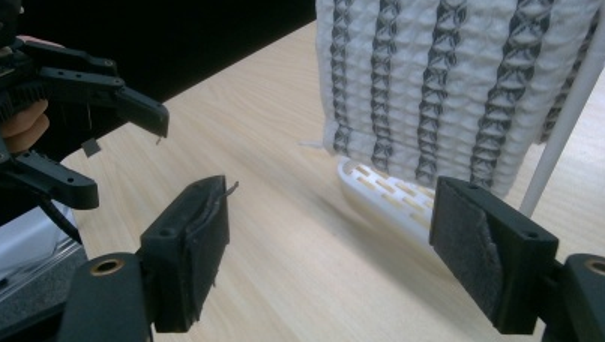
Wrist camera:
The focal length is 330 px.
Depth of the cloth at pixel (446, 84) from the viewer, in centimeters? About 16.7 centimeters
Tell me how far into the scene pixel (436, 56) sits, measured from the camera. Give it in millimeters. About 165 millimeters
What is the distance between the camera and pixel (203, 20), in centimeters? About 113.2 centimeters
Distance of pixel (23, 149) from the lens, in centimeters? About 23.6 centimeters
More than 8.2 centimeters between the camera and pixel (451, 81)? Yes
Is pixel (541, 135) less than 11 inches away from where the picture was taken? Yes
